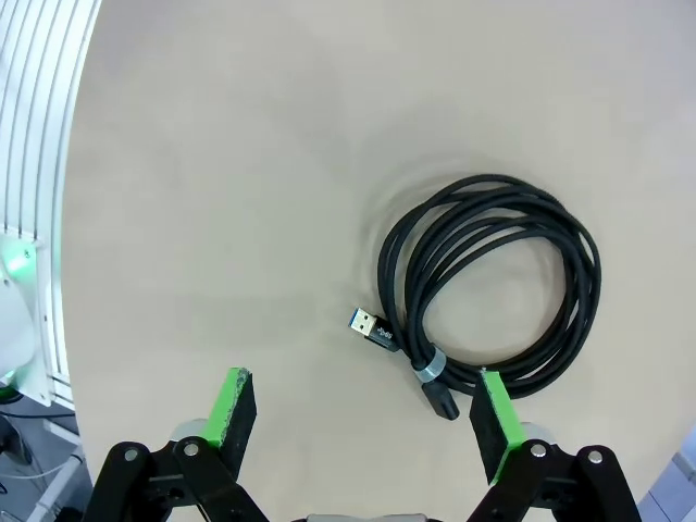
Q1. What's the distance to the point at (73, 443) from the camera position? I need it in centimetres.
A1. About 134.3 centimetres.

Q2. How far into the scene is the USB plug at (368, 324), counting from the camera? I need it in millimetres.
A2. It's roughly 217 millimetres from the lens.

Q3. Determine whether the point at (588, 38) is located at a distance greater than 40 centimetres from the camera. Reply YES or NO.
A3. NO

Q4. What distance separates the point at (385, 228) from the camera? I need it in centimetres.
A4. That's 21.4 centimetres.

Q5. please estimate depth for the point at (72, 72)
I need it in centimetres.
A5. Somewhere near 30.9 centimetres.

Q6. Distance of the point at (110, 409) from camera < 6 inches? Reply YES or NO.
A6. NO

